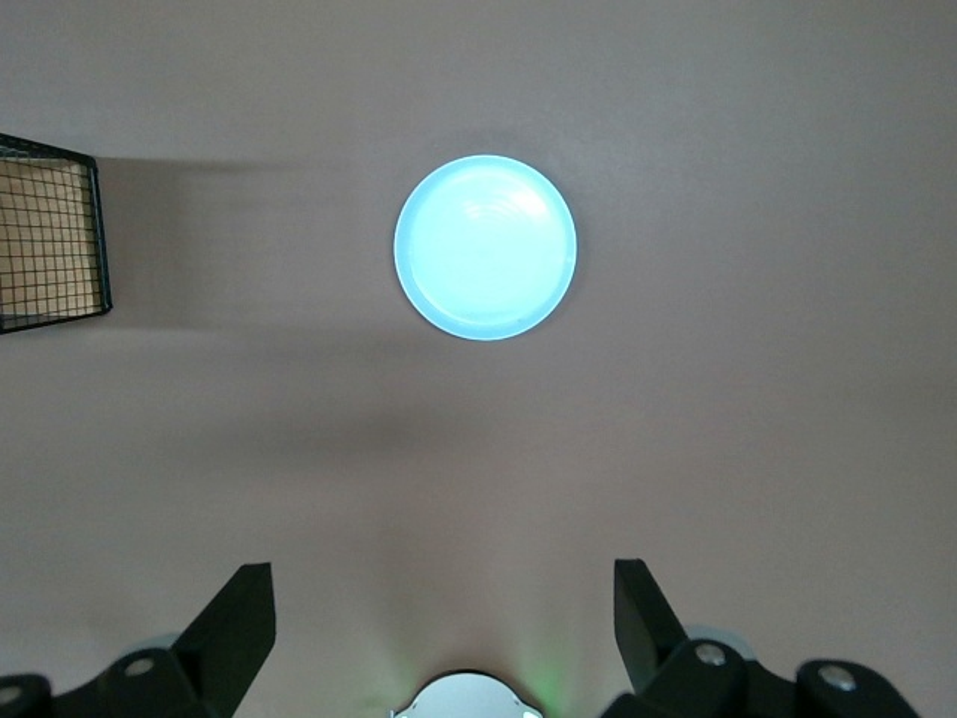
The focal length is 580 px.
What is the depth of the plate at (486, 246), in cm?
58.3
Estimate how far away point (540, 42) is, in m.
0.561
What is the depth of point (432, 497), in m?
0.657
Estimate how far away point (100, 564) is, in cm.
66.8
